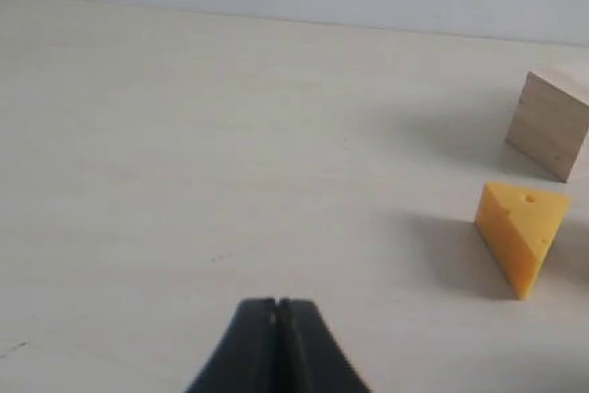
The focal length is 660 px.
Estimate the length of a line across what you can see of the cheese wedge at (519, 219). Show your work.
Physical size ≈ 5.4 cm
Edge pixels: (504, 273), (529, 187)
Size in the image = √((529 - 504)² + (273 - 187)²) = 90 px
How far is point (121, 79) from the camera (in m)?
0.530
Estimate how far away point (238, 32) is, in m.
0.626
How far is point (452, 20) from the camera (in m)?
0.677
